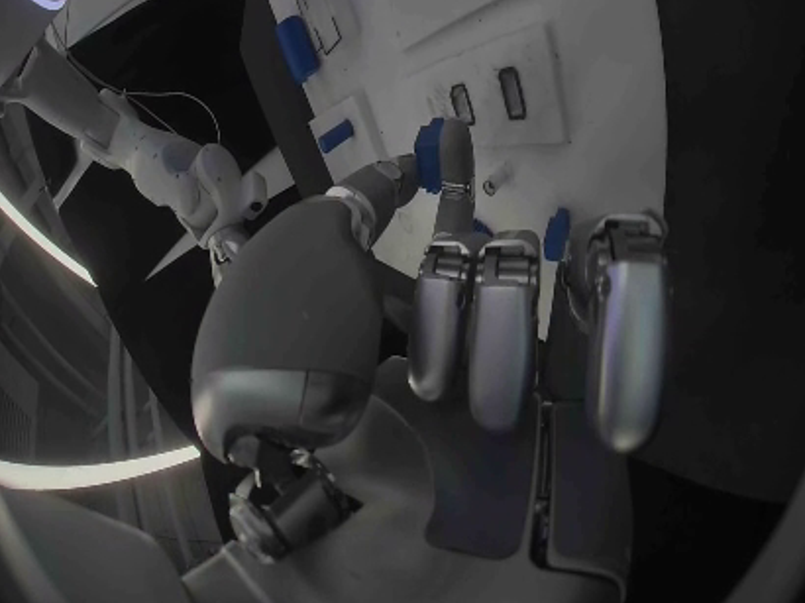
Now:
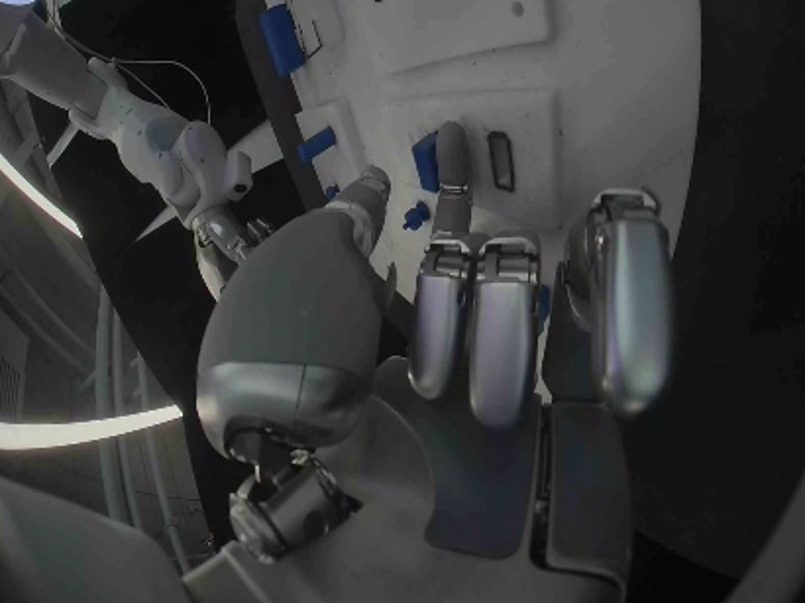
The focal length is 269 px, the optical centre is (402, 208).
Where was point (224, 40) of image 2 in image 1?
[227, 76]
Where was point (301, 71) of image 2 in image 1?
[314, 78]
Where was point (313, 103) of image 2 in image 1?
[327, 105]
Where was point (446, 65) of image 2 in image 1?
[456, 29]
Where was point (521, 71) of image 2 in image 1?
[519, 16]
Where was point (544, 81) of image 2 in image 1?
[538, 18]
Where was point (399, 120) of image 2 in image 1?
[417, 90]
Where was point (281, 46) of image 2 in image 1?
[297, 52]
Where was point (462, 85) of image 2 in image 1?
[471, 42]
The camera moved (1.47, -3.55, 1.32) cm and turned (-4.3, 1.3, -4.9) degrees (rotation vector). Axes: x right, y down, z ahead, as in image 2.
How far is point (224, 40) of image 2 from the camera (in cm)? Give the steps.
Same point in image 1: (227, 76)
Lens distortion: too large to triangulate
Estimated depth ≈ 116.9 cm
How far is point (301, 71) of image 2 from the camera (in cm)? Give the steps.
Same point in image 1: (314, 78)
Lens distortion: too large to triangulate
Estimated depth ≈ 29.3 cm
